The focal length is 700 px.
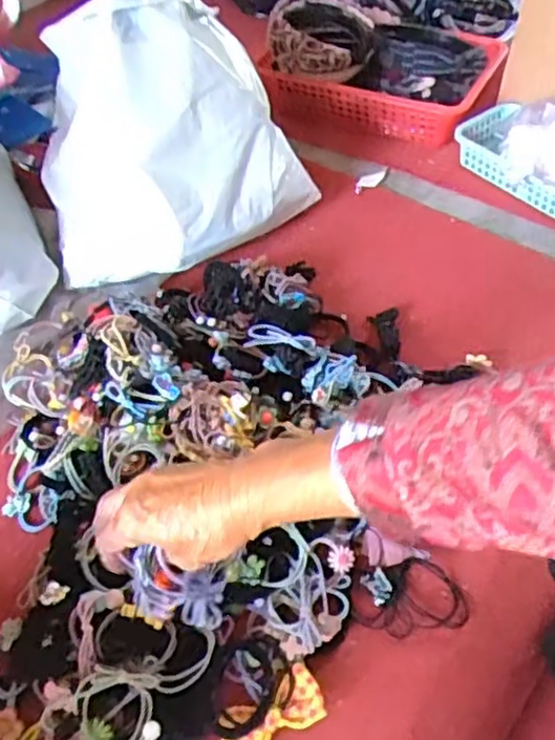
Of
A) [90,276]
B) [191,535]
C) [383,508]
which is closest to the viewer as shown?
[383,508]

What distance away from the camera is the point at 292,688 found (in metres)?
0.501

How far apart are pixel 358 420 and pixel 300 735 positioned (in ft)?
0.829

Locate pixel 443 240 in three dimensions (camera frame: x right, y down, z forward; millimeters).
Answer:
(200, -156, 841)

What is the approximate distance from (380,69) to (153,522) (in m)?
0.772

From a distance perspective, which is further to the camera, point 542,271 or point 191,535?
point 542,271

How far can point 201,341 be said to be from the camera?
0.689 m

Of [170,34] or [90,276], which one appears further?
[90,276]

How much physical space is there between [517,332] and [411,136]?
37.2cm

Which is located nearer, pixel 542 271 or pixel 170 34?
pixel 170 34

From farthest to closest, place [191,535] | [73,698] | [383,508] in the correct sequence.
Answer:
1. [73,698]
2. [191,535]
3. [383,508]

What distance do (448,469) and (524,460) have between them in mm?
36

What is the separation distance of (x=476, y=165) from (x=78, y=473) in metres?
0.637

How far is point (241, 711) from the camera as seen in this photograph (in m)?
0.492

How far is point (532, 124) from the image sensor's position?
827 mm

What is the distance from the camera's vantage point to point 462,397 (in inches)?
12.95

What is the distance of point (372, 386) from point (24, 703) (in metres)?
0.369

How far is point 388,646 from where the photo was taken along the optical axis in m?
0.527

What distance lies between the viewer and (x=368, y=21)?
101.7 cm

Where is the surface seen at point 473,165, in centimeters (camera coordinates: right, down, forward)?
(25.7, -26.8, 90.5)

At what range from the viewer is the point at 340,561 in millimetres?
546

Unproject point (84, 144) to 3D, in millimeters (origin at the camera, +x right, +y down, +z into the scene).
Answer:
(-203, -238, 734)

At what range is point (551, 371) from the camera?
0.300 metres
